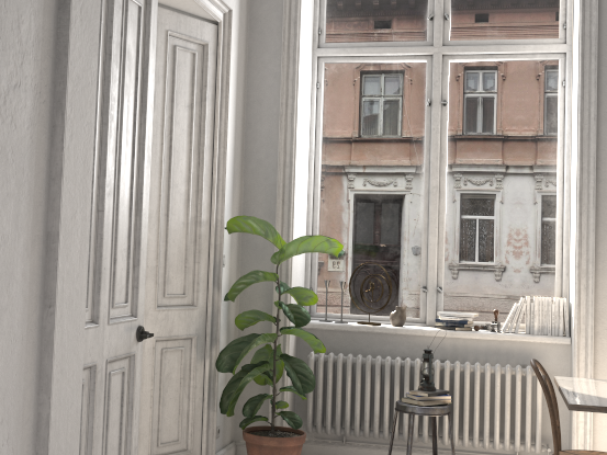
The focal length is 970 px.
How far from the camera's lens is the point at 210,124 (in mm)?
5900

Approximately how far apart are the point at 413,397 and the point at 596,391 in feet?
4.36

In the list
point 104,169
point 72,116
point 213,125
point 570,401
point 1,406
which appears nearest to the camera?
point 1,406

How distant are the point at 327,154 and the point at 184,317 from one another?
1.90 metres

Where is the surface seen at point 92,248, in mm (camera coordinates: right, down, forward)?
(-924, 92, 4219)

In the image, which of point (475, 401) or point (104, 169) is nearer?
point (104, 169)

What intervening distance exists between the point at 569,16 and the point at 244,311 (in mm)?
2981

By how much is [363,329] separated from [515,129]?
1723mm

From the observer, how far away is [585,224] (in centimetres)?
621

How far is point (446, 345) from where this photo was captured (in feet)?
21.7

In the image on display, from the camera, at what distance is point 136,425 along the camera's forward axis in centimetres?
480

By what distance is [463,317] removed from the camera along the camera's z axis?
6.61 metres

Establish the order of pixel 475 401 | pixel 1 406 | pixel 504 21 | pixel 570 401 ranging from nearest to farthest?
1. pixel 1 406
2. pixel 570 401
3. pixel 475 401
4. pixel 504 21

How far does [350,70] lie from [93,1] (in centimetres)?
324

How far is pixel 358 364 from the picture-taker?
6530 millimetres

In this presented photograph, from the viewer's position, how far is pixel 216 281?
5975mm

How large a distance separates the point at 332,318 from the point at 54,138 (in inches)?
143

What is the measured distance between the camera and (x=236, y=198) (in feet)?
21.3

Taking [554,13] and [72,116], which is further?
[554,13]

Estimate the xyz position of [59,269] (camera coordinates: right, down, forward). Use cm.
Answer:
(-96, 17, 380)

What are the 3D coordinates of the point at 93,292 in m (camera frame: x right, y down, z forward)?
(-0.92, 0.29, 4.24)

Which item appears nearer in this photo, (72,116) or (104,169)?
(72,116)

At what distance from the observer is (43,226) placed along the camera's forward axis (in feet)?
12.0
